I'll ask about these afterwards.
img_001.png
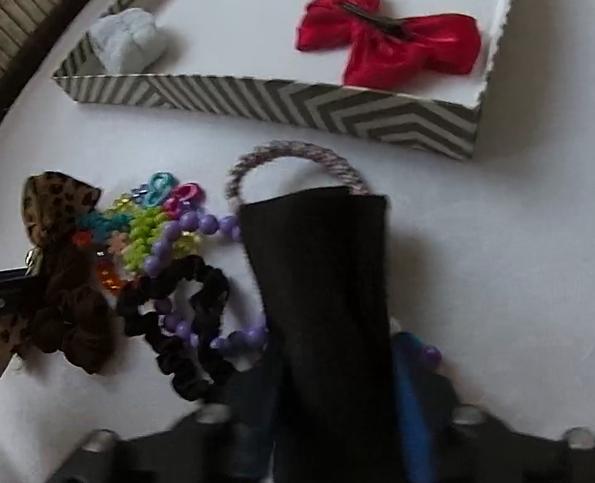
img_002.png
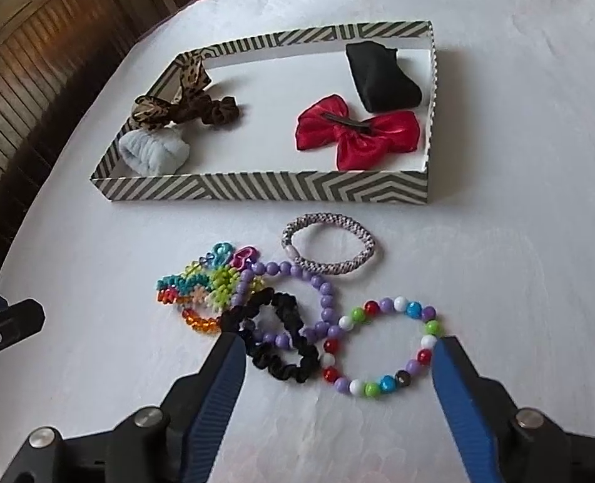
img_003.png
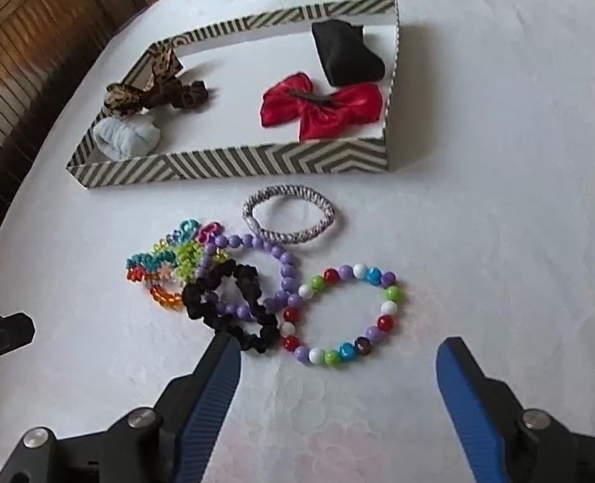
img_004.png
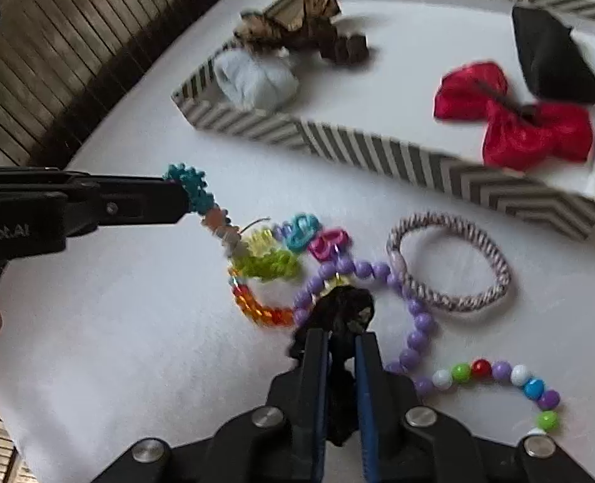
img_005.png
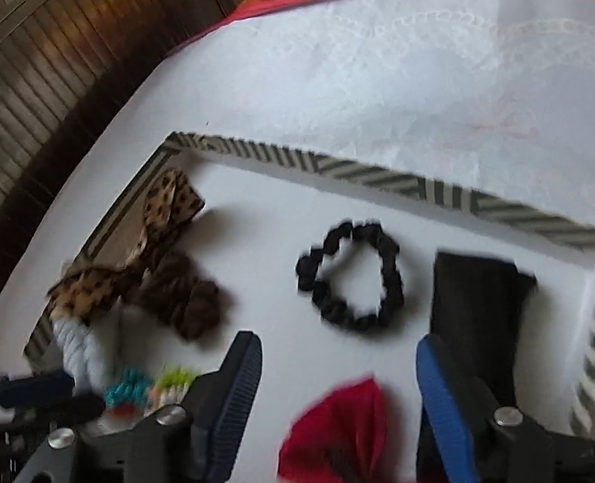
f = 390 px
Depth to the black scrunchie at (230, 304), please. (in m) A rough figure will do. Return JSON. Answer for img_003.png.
{"value_m": 0.25}

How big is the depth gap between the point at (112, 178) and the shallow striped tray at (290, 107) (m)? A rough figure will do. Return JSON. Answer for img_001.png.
{"value_m": 0.05}

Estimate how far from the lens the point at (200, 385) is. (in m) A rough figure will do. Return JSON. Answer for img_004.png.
{"value_m": 0.20}

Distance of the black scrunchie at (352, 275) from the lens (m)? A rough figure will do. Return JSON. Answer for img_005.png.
{"value_m": 0.22}

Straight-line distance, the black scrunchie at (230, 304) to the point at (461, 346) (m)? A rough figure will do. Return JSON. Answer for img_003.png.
{"value_m": 0.17}

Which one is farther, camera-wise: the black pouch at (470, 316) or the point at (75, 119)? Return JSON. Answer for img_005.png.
{"value": "point at (75, 119)"}

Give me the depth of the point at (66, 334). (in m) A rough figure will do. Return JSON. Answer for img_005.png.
{"value_m": 0.22}

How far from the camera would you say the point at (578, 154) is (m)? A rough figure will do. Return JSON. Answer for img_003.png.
{"value_m": 0.23}

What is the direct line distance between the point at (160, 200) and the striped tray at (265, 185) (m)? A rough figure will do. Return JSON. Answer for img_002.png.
{"value_m": 0.12}

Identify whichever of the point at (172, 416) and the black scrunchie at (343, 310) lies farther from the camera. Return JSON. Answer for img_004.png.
{"value": "point at (172, 416)"}

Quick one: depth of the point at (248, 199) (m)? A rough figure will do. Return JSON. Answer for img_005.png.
{"value_m": 0.28}

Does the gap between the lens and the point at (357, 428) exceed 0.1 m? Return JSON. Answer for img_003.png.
{"value": true}

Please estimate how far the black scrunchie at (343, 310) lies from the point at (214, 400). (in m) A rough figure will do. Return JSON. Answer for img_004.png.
{"value_m": 0.11}

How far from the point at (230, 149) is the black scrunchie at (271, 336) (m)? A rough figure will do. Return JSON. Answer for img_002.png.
{"value_m": 0.20}

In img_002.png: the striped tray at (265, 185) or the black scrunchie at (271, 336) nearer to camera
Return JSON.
{"value": "black scrunchie"}

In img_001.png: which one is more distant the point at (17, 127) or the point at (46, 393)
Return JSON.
{"value": "point at (17, 127)"}

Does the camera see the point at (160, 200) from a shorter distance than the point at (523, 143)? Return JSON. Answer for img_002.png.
{"value": false}

